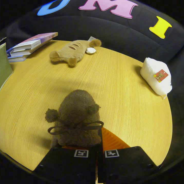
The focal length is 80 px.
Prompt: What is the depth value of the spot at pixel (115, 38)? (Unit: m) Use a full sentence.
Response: The camera sees the spot at pixel (115, 38) at a depth of 0.430 metres.

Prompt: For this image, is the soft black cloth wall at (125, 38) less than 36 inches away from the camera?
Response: yes

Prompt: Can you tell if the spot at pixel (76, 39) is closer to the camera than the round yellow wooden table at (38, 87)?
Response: no

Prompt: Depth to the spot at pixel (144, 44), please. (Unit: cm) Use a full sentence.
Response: Measured from the camera, the spot at pixel (144, 44) is 40.1 centimetres away.

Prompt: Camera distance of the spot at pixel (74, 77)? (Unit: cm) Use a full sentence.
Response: From where the picture was taken, the spot at pixel (74, 77) is about 26.4 centimetres away.

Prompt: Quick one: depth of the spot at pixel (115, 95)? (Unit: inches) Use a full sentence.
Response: Relative to the camera, the spot at pixel (115, 95) sits at a depth of 9.7 inches.

